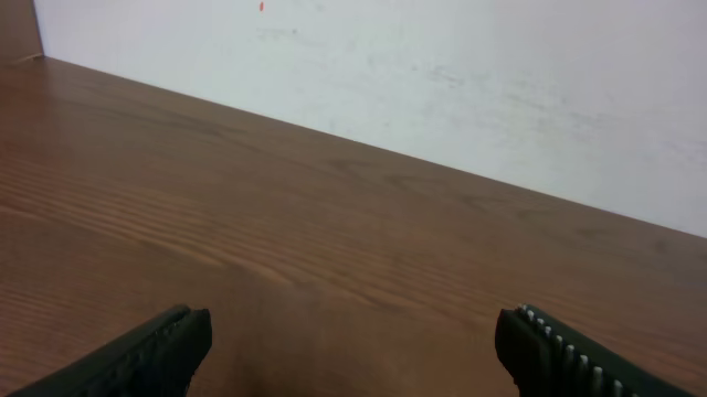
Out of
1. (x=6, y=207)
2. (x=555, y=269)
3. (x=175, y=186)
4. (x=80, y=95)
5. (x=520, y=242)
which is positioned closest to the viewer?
(x=6, y=207)

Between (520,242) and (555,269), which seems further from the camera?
(520,242)

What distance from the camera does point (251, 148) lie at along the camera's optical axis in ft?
1.67

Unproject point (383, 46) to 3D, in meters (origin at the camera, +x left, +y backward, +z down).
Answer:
(-0.042, -0.540, -0.230)

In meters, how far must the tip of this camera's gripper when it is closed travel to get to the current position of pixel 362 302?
0.23

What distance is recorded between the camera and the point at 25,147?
15.23 inches

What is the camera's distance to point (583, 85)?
1.775ft

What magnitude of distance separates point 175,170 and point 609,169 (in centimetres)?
67.1

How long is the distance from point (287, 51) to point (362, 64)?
0.12 meters

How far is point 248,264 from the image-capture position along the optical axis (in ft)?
1.07

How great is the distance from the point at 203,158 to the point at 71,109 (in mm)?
199

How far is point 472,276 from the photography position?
0.39 meters

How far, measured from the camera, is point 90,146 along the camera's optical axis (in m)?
0.42

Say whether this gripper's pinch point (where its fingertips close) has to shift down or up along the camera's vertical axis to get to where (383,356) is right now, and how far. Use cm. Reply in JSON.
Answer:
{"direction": "down", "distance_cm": 9.1}

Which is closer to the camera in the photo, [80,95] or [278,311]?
[278,311]

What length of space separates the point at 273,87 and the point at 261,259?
1.152 feet

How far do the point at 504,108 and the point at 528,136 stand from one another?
0.07 meters

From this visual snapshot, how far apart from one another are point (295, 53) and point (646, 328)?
0.58 meters

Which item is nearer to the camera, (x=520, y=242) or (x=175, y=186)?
(x=175, y=186)

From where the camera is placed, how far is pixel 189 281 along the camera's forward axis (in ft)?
0.97

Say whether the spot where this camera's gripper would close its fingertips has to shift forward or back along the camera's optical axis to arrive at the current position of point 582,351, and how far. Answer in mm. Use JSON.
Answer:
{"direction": "back", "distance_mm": 28}

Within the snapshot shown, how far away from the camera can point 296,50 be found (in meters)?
0.56

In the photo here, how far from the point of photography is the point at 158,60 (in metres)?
0.58

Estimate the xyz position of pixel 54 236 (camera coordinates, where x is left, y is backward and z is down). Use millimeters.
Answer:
(253, -298, 31)

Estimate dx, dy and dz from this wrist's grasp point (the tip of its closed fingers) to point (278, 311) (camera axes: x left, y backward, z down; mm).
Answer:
(62, -197, 58)

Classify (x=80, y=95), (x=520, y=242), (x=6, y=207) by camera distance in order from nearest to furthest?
(x=6, y=207) → (x=520, y=242) → (x=80, y=95)

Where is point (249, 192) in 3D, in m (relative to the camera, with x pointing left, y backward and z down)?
(0.125, -0.420, -0.008)
